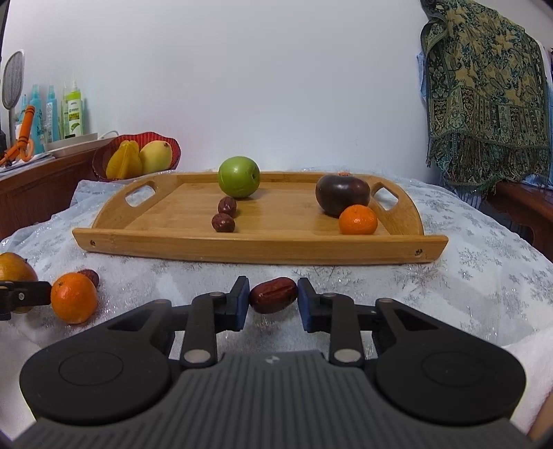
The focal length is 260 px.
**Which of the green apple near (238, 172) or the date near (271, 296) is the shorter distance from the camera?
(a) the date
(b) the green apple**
a

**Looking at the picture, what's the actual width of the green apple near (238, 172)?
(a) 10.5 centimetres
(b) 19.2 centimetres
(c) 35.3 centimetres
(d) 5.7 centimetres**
d

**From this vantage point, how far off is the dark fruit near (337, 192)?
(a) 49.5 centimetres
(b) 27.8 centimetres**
b

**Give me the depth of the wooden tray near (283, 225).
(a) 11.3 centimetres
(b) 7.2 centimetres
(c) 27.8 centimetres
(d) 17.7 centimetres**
c

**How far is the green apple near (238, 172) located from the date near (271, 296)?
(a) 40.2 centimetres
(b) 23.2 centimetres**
b

